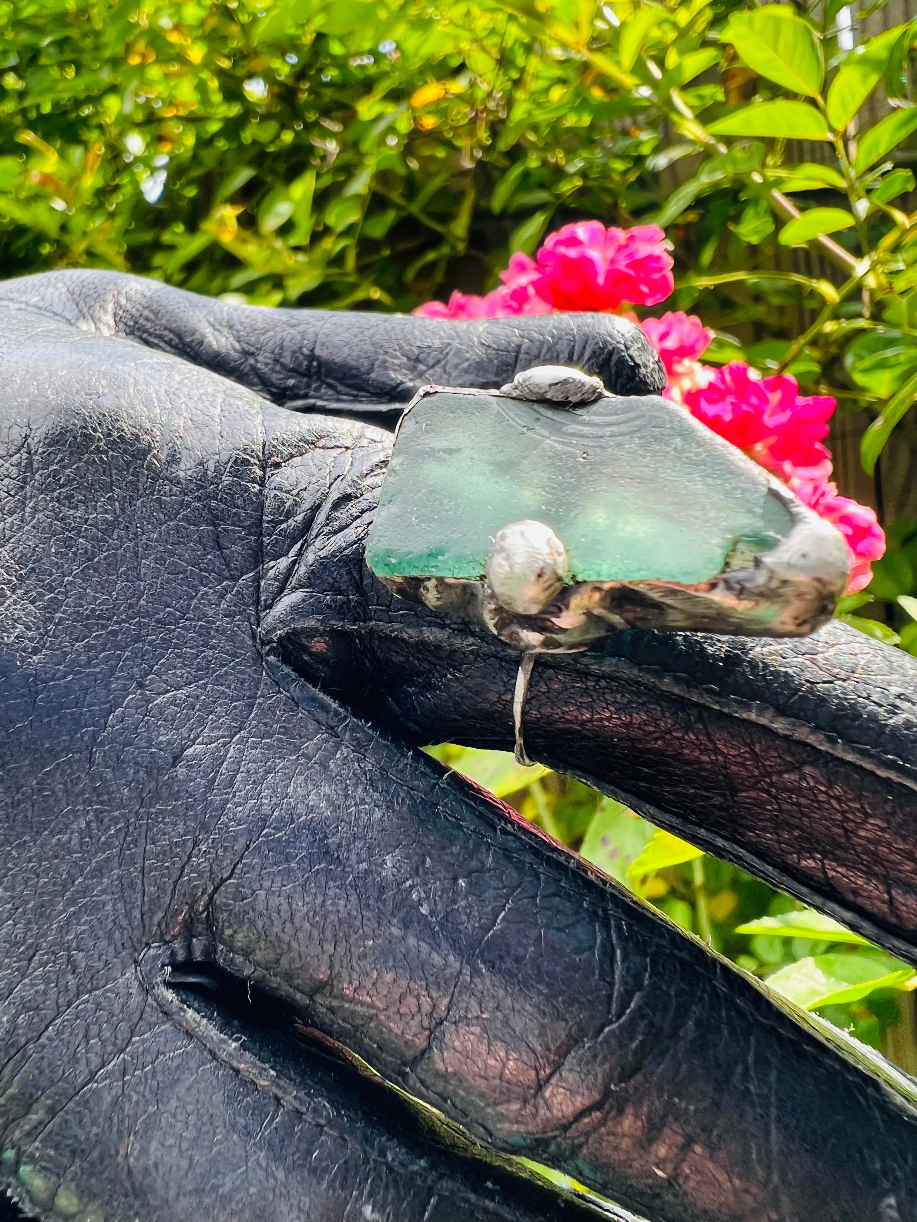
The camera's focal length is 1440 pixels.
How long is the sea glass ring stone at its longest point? around 5.1 cm
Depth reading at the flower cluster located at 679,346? around 25.9 cm
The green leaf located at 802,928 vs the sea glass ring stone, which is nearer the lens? the sea glass ring stone
